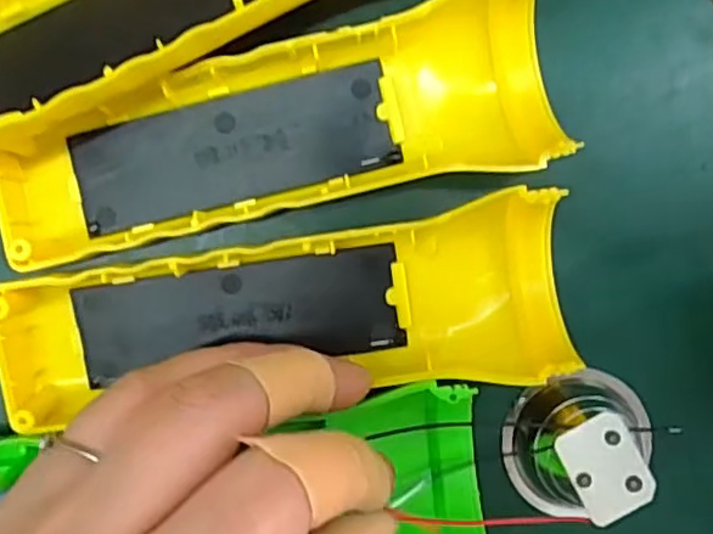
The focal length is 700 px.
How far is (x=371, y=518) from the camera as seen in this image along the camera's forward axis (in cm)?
16.8

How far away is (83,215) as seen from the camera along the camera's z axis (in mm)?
200

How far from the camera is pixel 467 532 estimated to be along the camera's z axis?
198 millimetres

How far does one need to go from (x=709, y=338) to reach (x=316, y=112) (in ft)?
0.454

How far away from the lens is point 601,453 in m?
0.191

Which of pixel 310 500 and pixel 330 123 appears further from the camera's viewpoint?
pixel 330 123

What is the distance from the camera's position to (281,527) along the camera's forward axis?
13.4 centimetres

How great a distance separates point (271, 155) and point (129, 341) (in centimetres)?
6.7

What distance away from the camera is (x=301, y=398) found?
16.3 centimetres

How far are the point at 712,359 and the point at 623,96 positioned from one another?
8.5 centimetres

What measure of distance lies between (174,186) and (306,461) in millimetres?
94

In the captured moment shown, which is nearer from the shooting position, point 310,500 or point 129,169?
point 310,500

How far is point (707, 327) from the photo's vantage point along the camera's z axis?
219mm

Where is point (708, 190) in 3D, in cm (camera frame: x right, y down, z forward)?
(10.5, -2.3, 21.1)

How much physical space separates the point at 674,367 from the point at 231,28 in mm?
166

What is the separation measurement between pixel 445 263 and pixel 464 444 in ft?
0.177

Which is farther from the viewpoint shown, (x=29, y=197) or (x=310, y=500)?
(x=29, y=197)

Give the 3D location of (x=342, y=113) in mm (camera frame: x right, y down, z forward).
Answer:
(-4, -43, 198)

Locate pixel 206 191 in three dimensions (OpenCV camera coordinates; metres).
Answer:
(-0.043, -0.022, 0.200)

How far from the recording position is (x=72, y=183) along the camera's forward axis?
20.0cm

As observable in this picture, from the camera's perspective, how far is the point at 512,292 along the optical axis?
208mm
